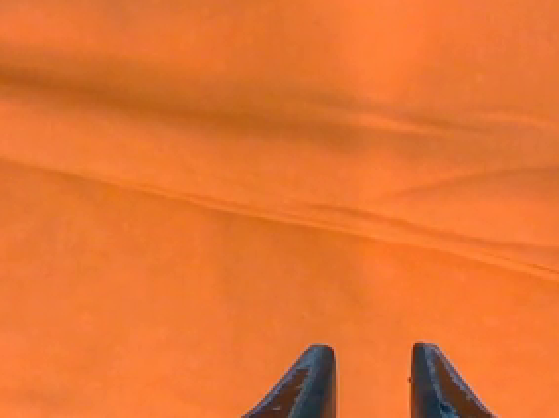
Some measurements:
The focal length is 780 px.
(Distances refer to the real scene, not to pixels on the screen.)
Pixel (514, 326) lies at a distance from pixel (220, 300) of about 9.6 centimeters.
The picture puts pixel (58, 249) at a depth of 26.8 centimeters.
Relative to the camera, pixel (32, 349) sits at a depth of 27.6 centimeters.
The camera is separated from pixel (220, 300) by 25.8 centimeters.
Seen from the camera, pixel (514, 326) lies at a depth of 23.8 centimeters.
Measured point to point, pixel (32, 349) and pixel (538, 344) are 17.0 centimeters apart.
